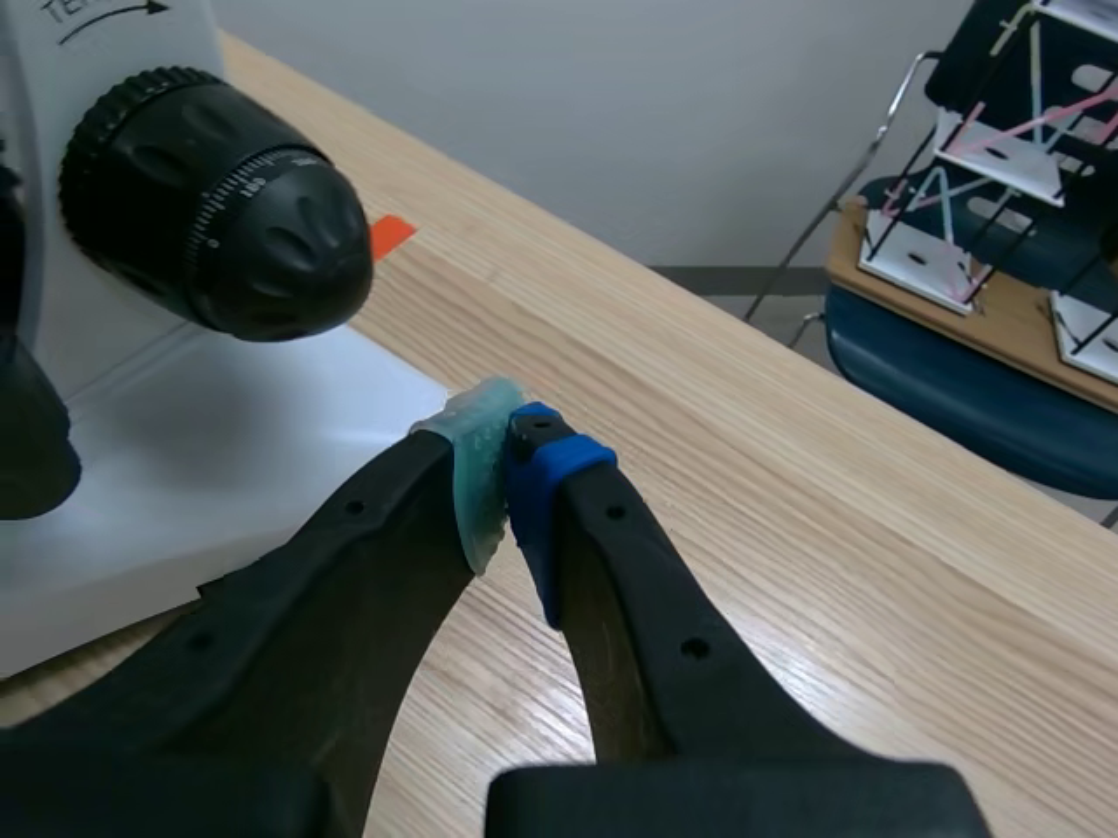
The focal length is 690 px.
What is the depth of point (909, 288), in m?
0.916
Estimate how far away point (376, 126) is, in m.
0.415
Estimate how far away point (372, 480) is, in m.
0.097
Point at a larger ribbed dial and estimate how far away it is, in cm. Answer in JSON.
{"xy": [140, 166], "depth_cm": 14.5}
